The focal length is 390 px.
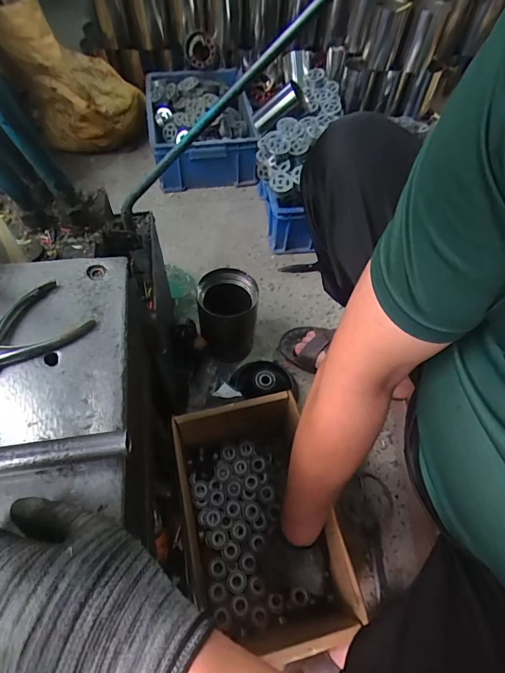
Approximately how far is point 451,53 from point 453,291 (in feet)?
5.247

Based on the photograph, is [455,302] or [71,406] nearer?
[455,302]

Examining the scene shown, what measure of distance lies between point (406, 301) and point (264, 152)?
2.611ft

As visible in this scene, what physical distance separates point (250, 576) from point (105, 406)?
1.499ft

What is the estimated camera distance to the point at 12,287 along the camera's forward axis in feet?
1.238

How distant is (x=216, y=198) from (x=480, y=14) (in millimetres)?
1144

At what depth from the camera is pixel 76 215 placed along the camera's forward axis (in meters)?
0.524

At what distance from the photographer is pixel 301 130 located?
930mm

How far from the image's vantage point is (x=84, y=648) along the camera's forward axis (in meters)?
0.195

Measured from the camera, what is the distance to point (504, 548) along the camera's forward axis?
27.5cm

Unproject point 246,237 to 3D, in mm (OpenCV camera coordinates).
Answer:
(-16, -275, 1082)

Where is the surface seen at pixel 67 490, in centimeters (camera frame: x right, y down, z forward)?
(-13.6, 11.4, 28.6)

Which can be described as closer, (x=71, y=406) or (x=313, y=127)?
(x=71, y=406)

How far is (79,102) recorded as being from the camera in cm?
102.4

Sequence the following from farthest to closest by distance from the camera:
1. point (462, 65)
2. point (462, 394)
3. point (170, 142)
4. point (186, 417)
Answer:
point (462, 65) > point (170, 142) > point (186, 417) > point (462, 394)

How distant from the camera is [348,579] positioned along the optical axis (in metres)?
0.480

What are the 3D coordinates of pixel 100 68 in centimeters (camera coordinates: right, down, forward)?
(-47.1, -82.8, 120.2)

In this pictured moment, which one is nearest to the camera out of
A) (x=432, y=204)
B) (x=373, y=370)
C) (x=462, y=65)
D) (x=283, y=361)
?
(x=432, y=204)

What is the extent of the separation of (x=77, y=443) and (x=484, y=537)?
0.309 meters

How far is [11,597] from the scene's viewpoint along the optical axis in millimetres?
189

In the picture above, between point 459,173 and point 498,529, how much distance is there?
246mm

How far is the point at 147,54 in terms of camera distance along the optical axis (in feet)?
4.691

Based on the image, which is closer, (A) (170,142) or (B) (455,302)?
(B) (455,302)
